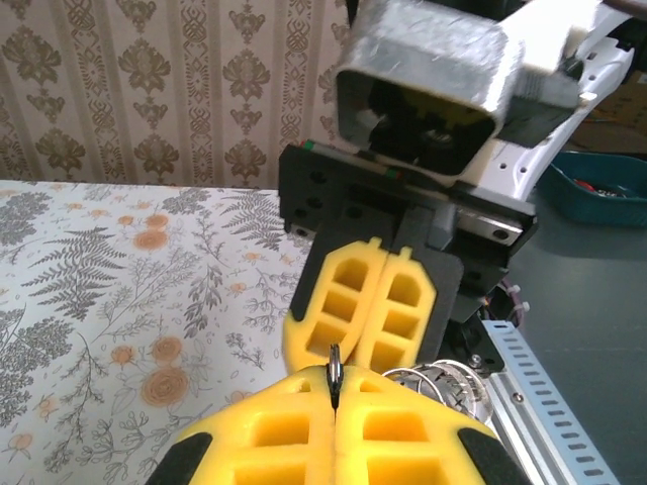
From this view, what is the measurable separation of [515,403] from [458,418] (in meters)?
0.376

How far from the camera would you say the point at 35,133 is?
0.582m

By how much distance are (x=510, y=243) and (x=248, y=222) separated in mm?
443

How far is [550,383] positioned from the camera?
0.407 meters

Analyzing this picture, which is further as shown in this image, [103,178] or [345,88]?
[103,178]

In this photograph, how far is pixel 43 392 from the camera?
330 millimetres

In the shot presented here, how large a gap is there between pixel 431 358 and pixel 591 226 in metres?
0.695

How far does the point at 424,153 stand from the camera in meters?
0.122

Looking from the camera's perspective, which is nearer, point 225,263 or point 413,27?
point 413,27

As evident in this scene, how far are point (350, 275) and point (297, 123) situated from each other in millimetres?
534

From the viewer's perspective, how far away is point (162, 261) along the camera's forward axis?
0.473 meters

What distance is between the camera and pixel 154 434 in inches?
12.41

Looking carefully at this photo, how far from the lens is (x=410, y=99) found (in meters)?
0.095

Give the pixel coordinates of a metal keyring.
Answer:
(335,361)

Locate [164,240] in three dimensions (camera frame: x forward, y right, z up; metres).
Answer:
(0.502, -0.208, 0.003)

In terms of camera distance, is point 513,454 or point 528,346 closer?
point 513,454

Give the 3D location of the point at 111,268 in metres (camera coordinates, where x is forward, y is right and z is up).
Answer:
(0.453, -0.249, -0.029)

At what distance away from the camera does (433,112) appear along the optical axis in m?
0.097
